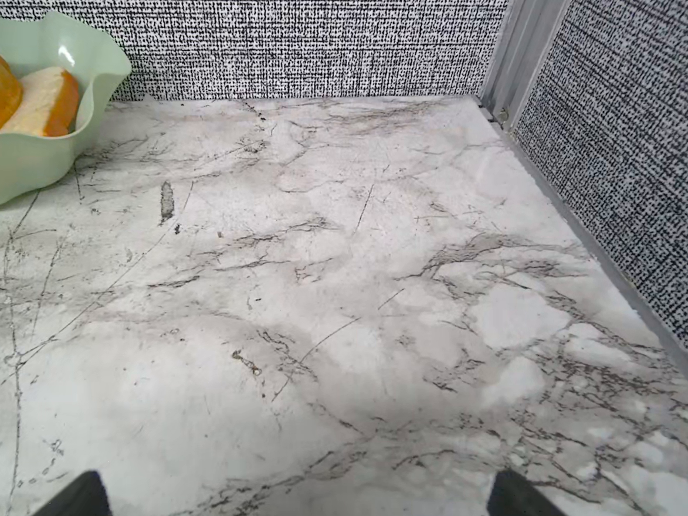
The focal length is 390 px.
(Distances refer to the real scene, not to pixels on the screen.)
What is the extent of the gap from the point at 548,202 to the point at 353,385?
224mm

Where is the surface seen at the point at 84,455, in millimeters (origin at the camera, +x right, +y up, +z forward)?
(-116, -82, 161)

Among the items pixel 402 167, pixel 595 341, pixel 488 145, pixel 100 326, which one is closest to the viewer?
pixel 100 326

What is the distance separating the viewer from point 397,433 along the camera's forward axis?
0.615ft

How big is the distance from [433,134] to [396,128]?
3.5cm

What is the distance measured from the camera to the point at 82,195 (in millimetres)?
276

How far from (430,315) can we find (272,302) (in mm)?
94

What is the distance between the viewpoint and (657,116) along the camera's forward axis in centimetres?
31.8

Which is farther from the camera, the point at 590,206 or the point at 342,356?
the point at 590,206

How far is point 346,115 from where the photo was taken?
0.395 meters

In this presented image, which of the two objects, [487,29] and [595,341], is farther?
[487,29]

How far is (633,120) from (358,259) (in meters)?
0.244

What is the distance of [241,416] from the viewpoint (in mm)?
183

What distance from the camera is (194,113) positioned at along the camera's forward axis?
14.66 inches

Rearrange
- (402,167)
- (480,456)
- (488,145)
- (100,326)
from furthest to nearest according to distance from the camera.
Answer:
(488,145)
(402,167)
(100,326)
(480,456)

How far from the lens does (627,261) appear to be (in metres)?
0.338

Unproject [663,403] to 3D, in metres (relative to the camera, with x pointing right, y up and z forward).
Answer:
(0.160, -0.069, 0.216)

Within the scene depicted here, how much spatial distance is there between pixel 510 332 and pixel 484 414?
0.055 meters

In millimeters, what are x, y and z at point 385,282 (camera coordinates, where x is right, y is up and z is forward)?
(25, -15, 253)

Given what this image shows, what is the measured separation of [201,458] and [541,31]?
423mm

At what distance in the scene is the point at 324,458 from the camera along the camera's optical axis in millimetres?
175

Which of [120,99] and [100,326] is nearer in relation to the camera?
[100,326]

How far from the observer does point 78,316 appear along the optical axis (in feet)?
0.689
